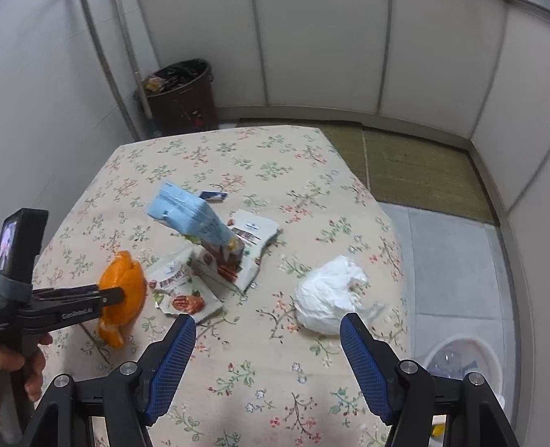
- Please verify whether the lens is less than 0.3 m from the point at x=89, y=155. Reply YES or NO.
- NO
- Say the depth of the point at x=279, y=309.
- The depth is 0.260 m.
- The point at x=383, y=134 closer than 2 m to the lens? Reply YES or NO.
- YES
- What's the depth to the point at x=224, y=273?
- Estimated at 0.279 m.
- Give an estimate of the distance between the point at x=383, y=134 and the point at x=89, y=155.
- I get 0.984 m.
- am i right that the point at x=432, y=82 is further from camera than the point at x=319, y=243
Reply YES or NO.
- YES
